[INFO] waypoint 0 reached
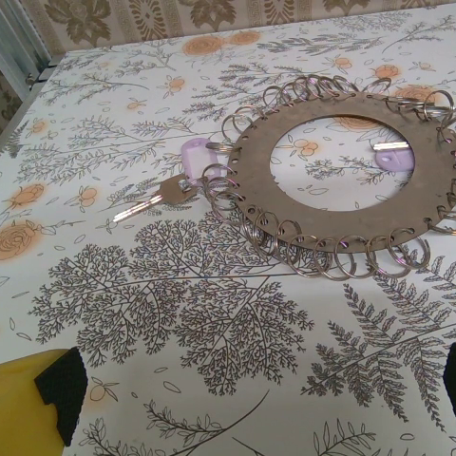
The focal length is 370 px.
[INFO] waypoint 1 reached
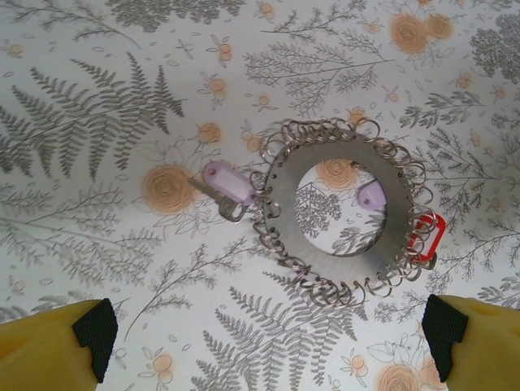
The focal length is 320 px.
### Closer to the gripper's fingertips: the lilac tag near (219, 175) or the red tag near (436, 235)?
the lilac tag

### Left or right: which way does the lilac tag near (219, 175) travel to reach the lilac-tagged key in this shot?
right

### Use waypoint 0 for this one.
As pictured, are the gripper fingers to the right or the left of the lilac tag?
left

